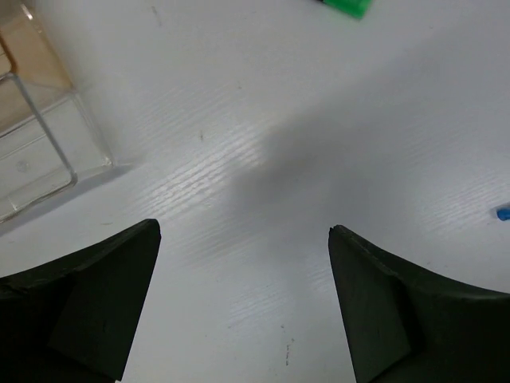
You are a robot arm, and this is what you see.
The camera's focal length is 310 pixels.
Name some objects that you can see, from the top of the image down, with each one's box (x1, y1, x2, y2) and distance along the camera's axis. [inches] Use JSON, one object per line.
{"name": "clear plastic container", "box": [0, 0, 113, 222], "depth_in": 10.5}
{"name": "blue object", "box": [496, 207, 510, 221], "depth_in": 9.8}

